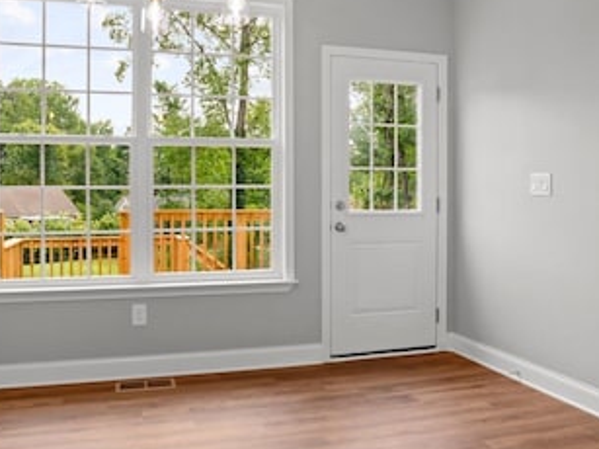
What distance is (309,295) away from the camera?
163 inches

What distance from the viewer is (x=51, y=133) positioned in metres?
3.74

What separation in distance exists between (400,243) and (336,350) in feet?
2.77

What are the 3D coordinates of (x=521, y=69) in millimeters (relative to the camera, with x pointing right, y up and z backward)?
(1326, 925, -3693)

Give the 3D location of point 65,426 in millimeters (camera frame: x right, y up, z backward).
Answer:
(-1106, -953, -3062)

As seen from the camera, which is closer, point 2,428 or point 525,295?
point 2,428

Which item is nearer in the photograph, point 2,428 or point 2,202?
point 2,428

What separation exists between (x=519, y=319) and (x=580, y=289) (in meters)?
0.56

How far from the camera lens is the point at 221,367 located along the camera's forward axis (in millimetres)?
3971

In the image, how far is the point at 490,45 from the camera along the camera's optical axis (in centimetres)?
398

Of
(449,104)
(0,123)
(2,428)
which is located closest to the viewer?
(2,428)

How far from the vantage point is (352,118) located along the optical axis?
13.8 feet

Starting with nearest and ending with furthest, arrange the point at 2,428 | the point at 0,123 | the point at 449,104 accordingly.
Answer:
the point at 2,428
the point at 0,123
the point at 449,104

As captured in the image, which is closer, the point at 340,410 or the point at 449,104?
the point at 340,410

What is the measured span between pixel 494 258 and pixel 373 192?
2.95 ft

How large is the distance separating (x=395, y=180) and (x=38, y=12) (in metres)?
2.47

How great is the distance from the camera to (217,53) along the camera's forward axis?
4.00 meters

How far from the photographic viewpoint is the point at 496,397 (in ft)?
11.3

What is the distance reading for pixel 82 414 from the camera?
10.6ft

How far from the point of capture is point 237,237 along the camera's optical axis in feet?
13.4

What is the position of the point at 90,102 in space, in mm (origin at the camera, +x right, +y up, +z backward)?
(-1246, 734, -3788)

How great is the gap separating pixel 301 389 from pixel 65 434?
126 cm

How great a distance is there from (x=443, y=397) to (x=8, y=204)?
270cm
